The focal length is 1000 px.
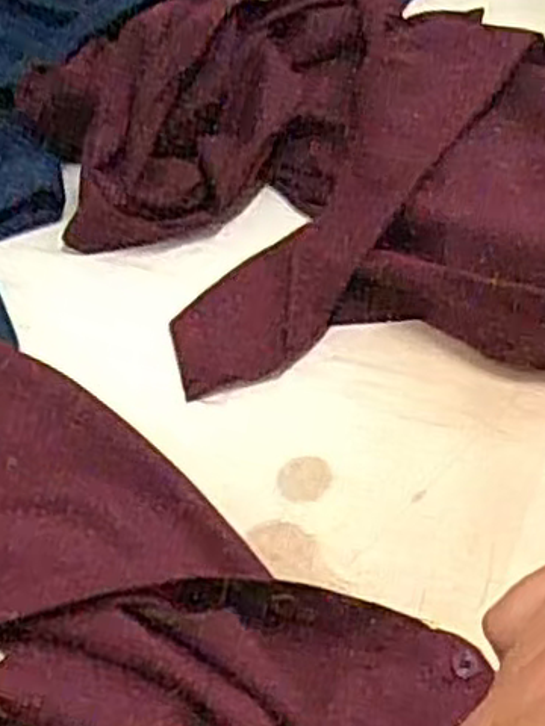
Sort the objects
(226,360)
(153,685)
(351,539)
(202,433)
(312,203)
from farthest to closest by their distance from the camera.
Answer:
(312,203)
(226,360)
(202,433)
(351,539)
(153,685)

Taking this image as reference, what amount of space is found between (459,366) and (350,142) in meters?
0.216

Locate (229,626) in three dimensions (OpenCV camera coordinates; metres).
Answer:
(-0.016, 0.100, 0.389)

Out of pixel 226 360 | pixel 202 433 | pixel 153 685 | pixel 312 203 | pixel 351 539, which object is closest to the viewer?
pixel 153 685

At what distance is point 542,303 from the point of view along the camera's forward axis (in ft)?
1.693

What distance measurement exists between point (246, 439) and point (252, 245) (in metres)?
0.158

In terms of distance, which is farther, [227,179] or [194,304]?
[227,179]

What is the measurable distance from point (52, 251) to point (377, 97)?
245 millimetres

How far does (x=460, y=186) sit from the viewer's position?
571 millimetres

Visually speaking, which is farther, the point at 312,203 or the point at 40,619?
the point at 312,203

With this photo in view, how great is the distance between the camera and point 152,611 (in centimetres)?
38.6

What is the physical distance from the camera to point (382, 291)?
0.575 m

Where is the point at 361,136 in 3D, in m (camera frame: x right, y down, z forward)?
(0.061, -0.158, 0.685)

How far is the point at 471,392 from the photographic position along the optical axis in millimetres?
531

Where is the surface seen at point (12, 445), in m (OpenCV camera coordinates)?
(-0.116, 0.037, 0.466)

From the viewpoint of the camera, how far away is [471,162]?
58.7 cm

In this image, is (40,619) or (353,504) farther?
(353,504)

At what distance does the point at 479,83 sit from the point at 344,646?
418mm

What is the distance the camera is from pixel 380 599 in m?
0.451

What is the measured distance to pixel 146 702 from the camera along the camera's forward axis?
0.363 metres

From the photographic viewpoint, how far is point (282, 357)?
58.9 centimetres

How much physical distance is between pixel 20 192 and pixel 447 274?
0.316m

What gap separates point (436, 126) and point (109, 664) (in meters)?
0.441
